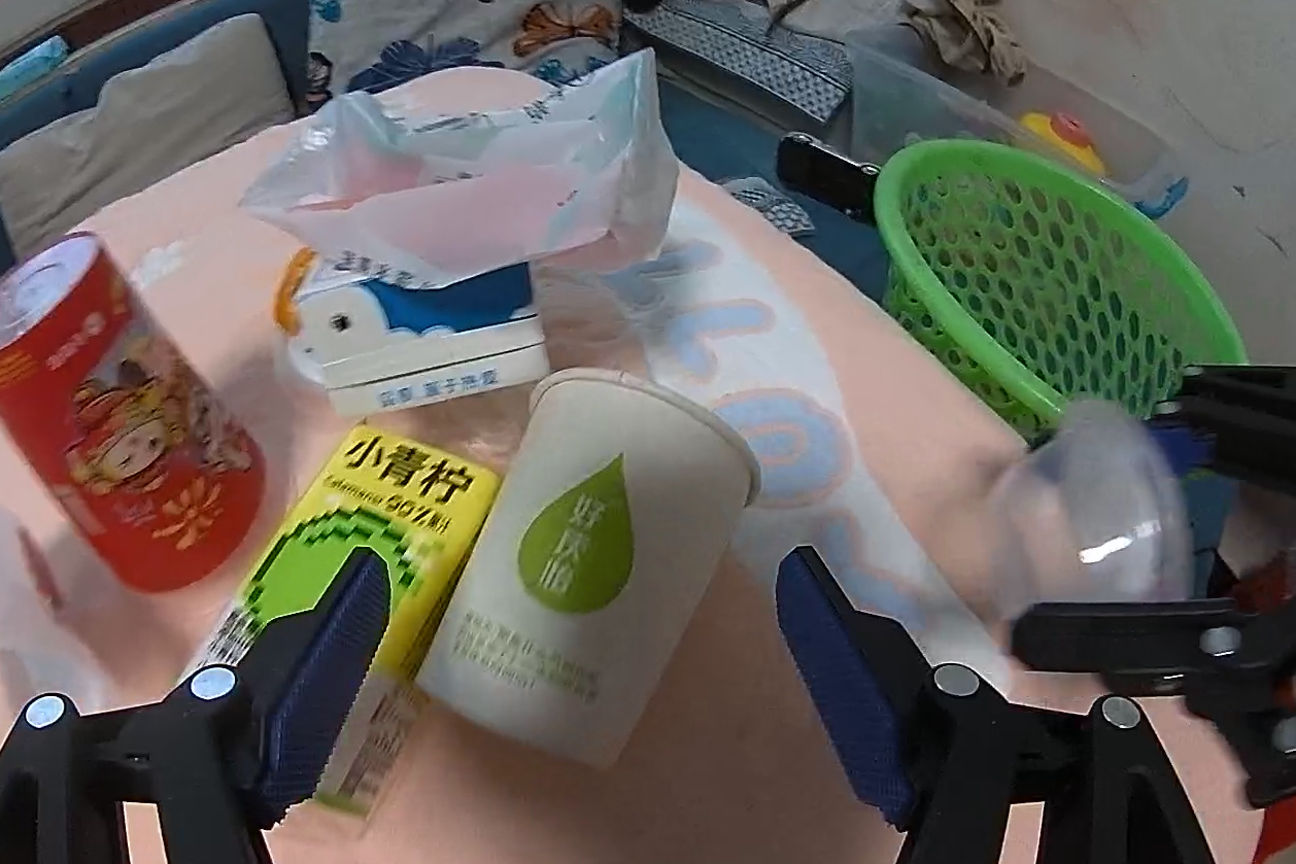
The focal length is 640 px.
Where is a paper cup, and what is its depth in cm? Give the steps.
Position in the image: (628, 488)
Edges: (487, 522), (695, 606)
Span in pixels = √((695 - 487)² + (606 - 522)²) = 224 px
True span ≈ 5.2 cm
Depth = focal length × true span / span in pixels = 640 × 5.2 / 224 = 14.9 cm
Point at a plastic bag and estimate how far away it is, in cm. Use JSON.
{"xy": [571, 176], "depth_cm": 15.5}
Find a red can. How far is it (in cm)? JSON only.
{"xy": [102, 404], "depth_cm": 13.7}
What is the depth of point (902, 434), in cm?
22.2
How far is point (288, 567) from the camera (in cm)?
15.0
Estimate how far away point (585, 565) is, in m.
0.131
